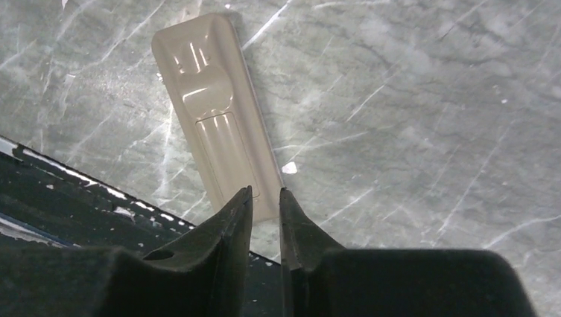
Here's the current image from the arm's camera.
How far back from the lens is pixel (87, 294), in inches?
1.2 inches
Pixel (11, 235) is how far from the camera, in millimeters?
243 millimeters
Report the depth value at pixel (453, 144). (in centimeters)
21.1 centimeters
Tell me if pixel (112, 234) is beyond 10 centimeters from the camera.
yes
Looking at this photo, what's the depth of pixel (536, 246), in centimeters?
23.2 centimeters
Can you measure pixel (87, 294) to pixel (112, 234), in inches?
9.6 inches
